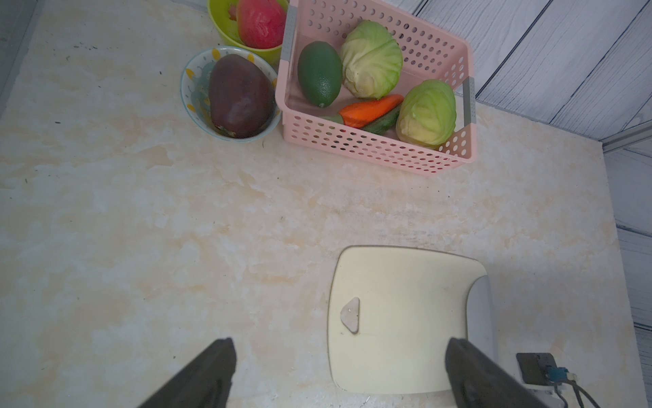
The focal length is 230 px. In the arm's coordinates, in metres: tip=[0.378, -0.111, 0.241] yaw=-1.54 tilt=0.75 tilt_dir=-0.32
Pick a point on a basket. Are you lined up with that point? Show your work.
Basket: at (374, 155)
Where the gripper would land, going straight down: (279, 288)
Offset right in the image ≈ 0.132 m
Offset up in the image ≈ 0.180 m
Image right, in the arm's axes = (cos(yaw), sin(yaw)) = (cos(-1.54), sin(-1.54)) = (0.031, -1.000)
Image up, in the arm's axes = (-sin(yaw), cos(yaw)) = (1.000, 0.031)
Move = offset right × image right + offset up × image up = 0.132 × (0.031, -1.000) + 0.180 × (1.000, 0.031) = (0.184, -0.126) m
Goal = tip + move = (0.378, -0.111) + (0.184, -0.126) = (0.562, -0.237) m
Distance to move = √(0.184² + (-0.126)²) = 0.223 m
Lined up (within 0.02 m)? 0.223 ≥ 0.02, so no
